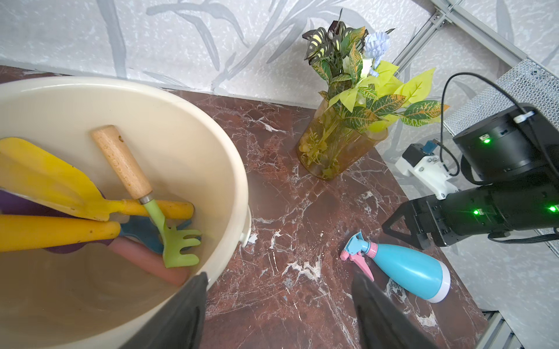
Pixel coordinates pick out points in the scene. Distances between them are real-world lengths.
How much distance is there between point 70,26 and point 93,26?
34mm

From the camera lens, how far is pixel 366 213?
1.723 feet

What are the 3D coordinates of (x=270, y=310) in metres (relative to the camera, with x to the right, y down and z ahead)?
(-0.012, 0.203, 0.309)

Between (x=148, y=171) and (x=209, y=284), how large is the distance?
212 mm

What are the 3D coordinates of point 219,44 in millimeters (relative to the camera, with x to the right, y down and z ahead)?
(-141, -290, 468)

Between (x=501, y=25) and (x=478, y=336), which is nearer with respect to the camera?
(x=478, y=336)

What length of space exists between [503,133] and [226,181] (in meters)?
0.303

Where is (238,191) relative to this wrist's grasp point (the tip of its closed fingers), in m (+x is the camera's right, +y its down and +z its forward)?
(-0.037, -0.035, 0.090)

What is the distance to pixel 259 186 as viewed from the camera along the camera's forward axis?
1.396 ft

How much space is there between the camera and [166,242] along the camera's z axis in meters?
0.253

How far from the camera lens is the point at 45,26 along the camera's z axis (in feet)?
1.133

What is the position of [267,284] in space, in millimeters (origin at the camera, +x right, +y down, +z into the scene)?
(-17, 174, 328)

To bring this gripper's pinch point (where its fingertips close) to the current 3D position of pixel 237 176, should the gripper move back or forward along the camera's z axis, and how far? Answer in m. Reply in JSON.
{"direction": "forward", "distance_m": 0.099}

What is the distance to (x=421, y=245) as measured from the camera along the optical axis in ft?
0.958

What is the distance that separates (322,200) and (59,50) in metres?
0.611

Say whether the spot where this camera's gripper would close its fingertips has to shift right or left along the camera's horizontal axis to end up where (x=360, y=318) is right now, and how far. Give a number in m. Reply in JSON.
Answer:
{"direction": "right", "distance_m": 0.036}

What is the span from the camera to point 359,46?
0.386m

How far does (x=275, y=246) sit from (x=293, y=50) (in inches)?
19.16

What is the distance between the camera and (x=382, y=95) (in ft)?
1.470

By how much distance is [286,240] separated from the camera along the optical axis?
1.260ft

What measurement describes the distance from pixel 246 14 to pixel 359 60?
276 millimetres

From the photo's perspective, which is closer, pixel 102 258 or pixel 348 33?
pixel 102 258

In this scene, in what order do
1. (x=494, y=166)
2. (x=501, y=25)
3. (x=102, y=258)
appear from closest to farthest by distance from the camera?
(x=494, y=166), (x=102, y=258), (x=501, y=25)

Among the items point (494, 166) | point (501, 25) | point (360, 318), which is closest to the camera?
point (360, 318)

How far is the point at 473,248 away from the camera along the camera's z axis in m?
0.569

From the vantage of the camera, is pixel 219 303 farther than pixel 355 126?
No

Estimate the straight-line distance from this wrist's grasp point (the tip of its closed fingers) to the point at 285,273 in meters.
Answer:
0.281
